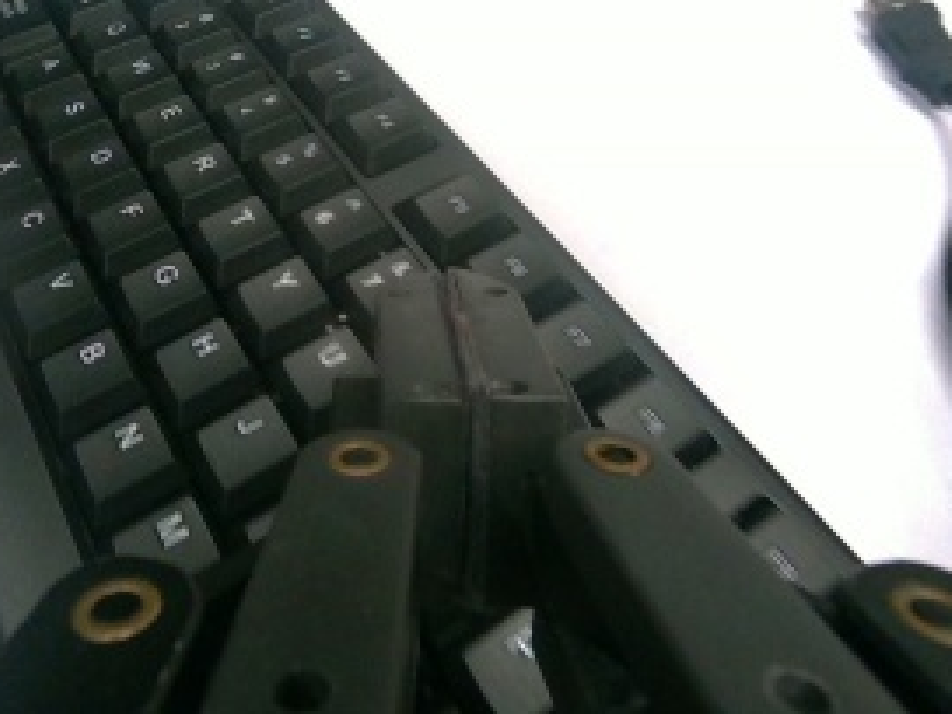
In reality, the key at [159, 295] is 1.5 cm wide.
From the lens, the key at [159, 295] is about 14.6 cm away.
